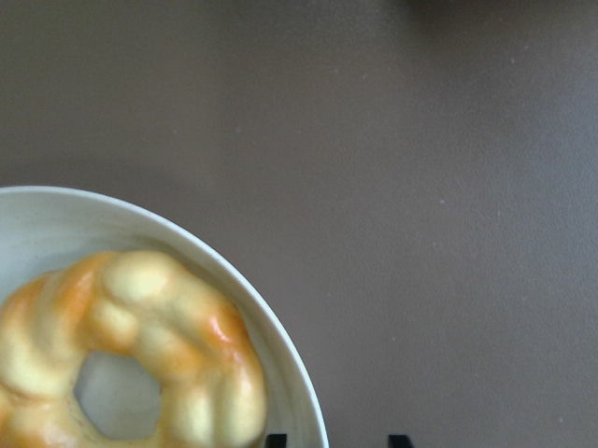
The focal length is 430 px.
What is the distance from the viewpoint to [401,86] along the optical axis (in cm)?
16.3

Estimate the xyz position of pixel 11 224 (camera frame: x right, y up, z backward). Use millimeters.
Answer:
(-104, -1, -155)

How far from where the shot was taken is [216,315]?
0.14 metres

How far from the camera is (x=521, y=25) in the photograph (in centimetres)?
15.9

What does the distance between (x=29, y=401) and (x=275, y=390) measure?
0.09 m

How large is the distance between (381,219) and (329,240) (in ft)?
0.07

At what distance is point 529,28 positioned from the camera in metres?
0.16

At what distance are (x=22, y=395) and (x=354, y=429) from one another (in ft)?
0.39

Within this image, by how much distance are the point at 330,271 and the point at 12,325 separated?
0.11 meters

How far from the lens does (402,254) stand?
16.4 centimetres

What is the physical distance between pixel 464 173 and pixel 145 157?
0.404ft

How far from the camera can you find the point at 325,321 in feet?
0.55

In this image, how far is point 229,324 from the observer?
146 mm

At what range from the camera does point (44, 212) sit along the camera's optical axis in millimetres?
153

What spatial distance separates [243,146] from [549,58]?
118mm

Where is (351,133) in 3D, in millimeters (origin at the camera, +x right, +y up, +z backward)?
(20, 34, -164)

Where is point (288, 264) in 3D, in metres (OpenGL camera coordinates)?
(-0.005, -0.016, -0.168)

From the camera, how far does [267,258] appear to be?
168mm
